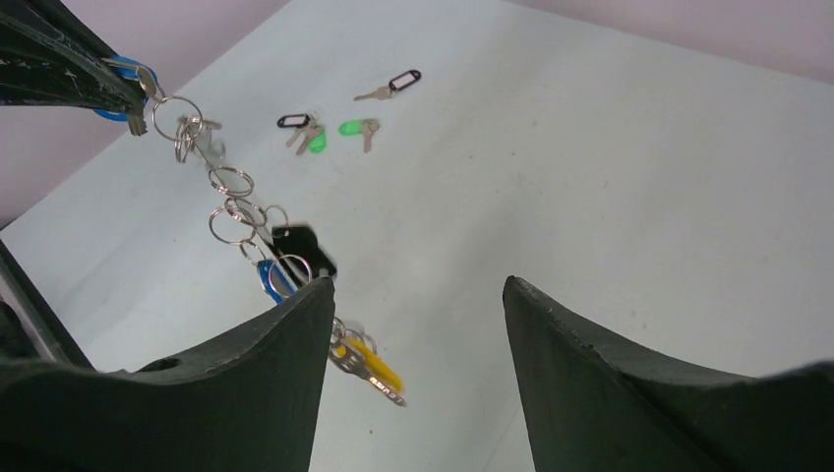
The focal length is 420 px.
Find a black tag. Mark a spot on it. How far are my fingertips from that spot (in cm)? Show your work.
Where the fingertips would meet: at (419, 286), depth ≈ 14.9 cm
Black tag: at (290, 120), depth ≈ 57.2 cm
Ahead = object depth - fingertip depth = 57.2 - 14.9 = 42.3 cm
Right of the fingertips ≈ -17.6 cm
Down from the fingertips ≈ -17.6 cm
Total distance = √(ahead² + right² + down²) = √(42.3² + (-17.6)² + (-17.6)²) = 49.1 cm
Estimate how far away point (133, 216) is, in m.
0.538
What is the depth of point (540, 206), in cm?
43.7
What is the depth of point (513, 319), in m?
0.134
